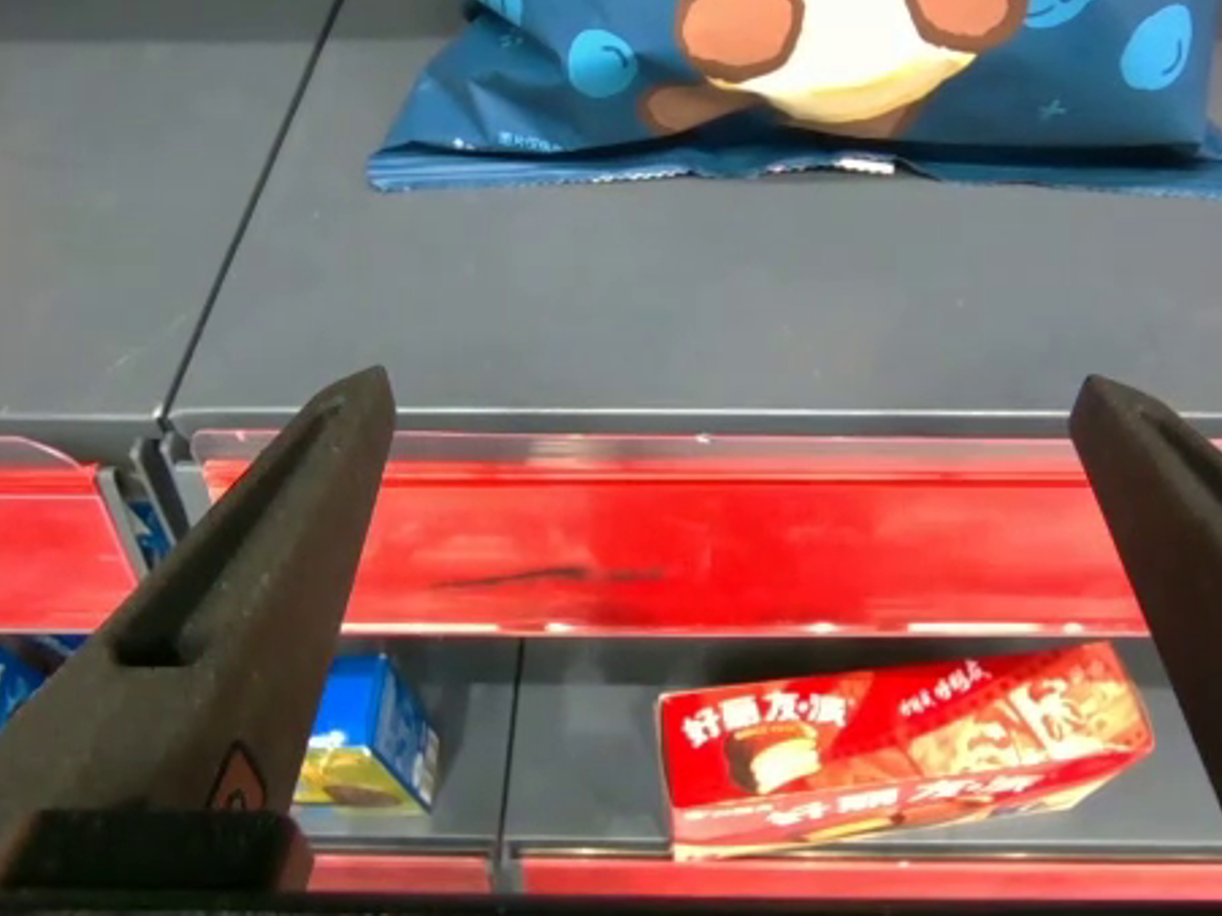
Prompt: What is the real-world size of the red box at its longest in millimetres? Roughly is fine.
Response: 241

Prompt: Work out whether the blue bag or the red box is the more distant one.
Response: red box

